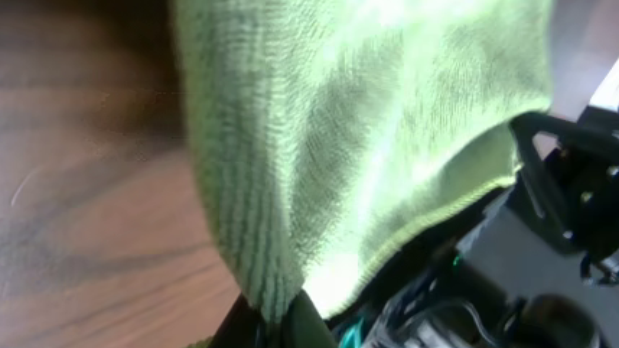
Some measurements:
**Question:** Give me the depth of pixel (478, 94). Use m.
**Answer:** About 0.267 metres

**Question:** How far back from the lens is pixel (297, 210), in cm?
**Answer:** About 17.4 centimetres

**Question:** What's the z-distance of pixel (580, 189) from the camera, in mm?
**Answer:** About 302 millimetres

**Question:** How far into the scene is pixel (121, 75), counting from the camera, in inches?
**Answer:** About 4.4 inches

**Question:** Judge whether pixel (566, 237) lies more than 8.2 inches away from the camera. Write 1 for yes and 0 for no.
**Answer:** 1

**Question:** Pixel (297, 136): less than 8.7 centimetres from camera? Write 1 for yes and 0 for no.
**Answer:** 0

